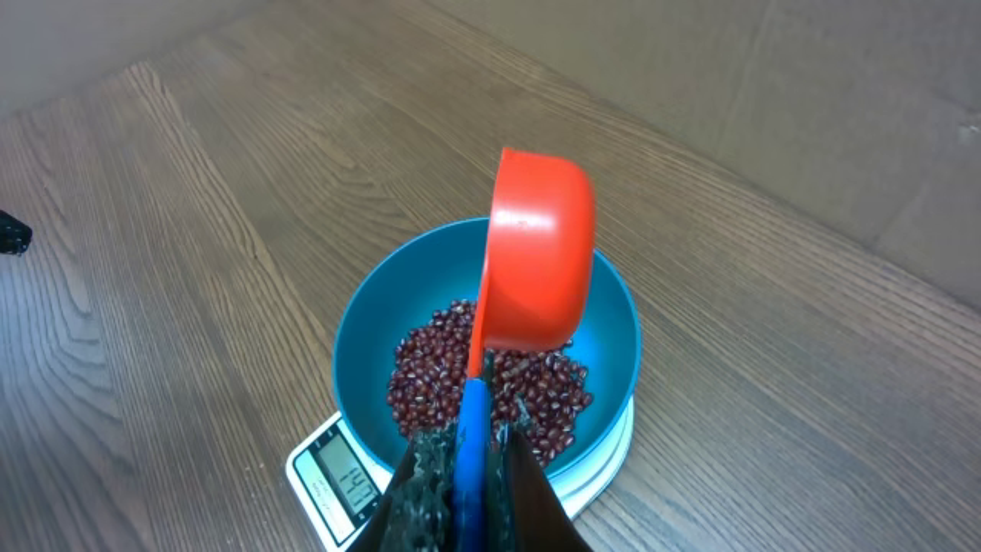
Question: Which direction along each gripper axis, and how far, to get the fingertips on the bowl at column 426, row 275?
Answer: 1.6 in left, 2.7 in down and 9.1 in forward

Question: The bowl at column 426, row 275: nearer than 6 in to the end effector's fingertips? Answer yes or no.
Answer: no

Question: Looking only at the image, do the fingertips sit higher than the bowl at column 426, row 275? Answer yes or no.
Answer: no

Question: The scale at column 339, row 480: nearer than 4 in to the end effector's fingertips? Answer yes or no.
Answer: no

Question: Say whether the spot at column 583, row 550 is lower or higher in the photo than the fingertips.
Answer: lower

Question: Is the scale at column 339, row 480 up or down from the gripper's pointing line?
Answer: down

